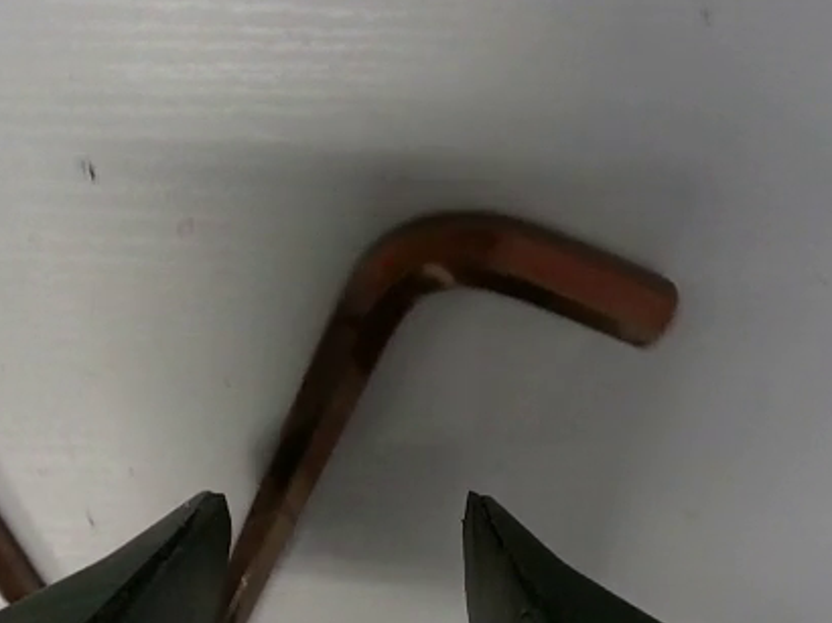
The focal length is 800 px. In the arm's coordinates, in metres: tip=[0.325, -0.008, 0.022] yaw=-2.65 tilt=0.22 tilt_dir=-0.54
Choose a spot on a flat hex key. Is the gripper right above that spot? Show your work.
Flat hex key: pixel (358, 331)
Spot straight below the gripper: (353, 467)
Offset right in the picture ≈ 0.002 m
Offset up in the picture ≈ 0.033 m
Picture right, in the arm's axes = (cos(yaw), sin(yaw)) = (cos(-2.65), sin(-2.65)) = (-0.882, -0.472)
Picture up, in the arm's axes = (-sin(yaw), cos(yaw)) = (0.472, -0.882)
Move = offset right · picture right + offset up · picture up = 0.002 · (-0.882, -0.472) + 0.033 · (0.472, -0.882) = (0.014, -0.030) m
New position = tip + move = (0.325, -0.008) + (0.014, -0.030) = (0.339, -0.038) m
Length of the move = √(0.014² + (-0.030)²) = 0.033 m
Lined up (within 0.02 m)? 0.033 ≥ 0.02, so no
